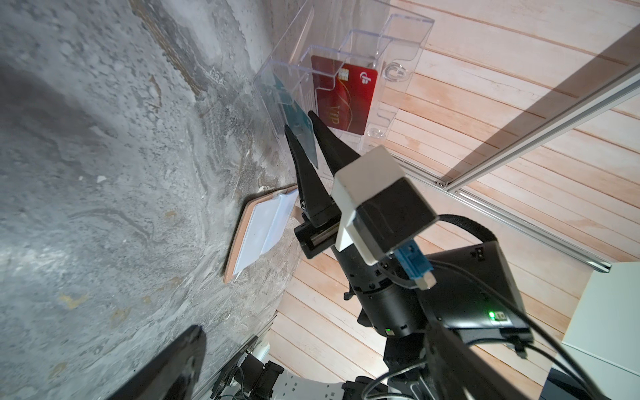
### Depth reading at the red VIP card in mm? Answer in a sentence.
Its depth is about 205 mm.

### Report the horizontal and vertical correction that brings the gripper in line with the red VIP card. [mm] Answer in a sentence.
Move the gripper 30 mm right and 75 mm up.

